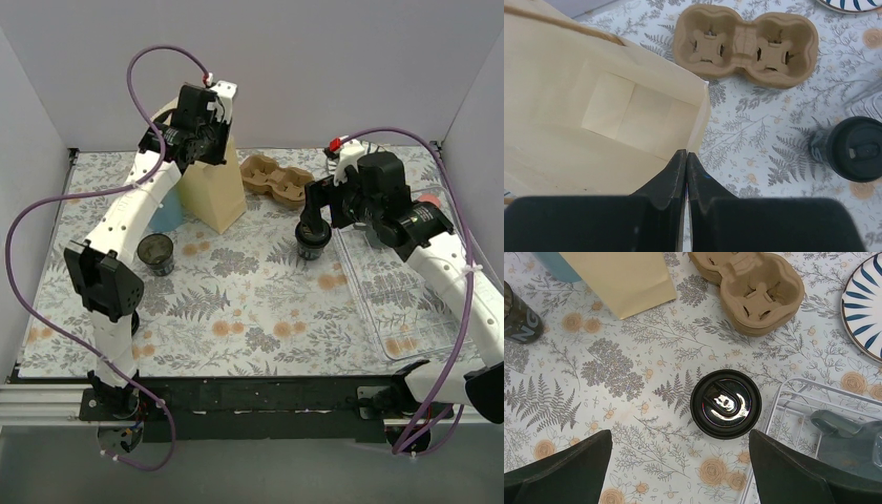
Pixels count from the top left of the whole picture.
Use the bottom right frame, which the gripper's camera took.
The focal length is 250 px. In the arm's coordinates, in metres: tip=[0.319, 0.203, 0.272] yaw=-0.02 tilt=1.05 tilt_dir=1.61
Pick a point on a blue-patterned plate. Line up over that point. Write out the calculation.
Blue-patterned plate: pixel (864, 306)
Spot straight below the gripper: (697, 443)
Gap right in the picture: about 0.275 m
Gap up in the picture: about 0.220 m
Picture right, in the arm's axes = (cos(yaw), sin(yaw)) = (cos(-0.02), sin(-0.02)) = (1.000, -0.020)
Picture up, in the arm's axes = (-sin(yaw), cos(yaw)) = (0.020, 1.000)
Move = gap right * picture right + gap up * picture up = 0.275 * (1.000, -0.020) + 0.220 * (0.020, 1.000) = (0.279, 0.214) m
Target = tip + move = (0.319, 0.203) + (0.279, 0.214) = (0.598, 0.417) m
Distance to move = sqrt(0.279^2 + 0.214^2) = 0.352 m
Lined up to begin with (within 0.02 m)? 0.352 >= 0.02, so no
